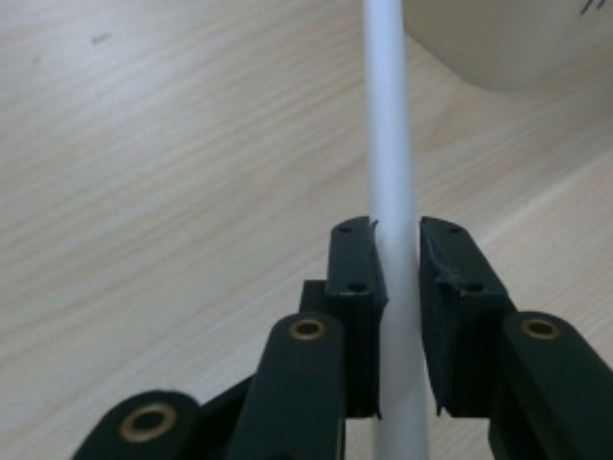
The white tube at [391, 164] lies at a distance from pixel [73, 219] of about 145 mm.
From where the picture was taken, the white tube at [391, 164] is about 112 mm away.
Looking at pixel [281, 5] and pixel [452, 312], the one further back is pixel [281, 5].
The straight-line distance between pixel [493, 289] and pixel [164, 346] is 132 mm.
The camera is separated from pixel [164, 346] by 172 mm.
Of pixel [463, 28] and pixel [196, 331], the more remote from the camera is pixel [463, 28].
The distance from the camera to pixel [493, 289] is 74 mm.
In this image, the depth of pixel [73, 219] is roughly 200 mm.
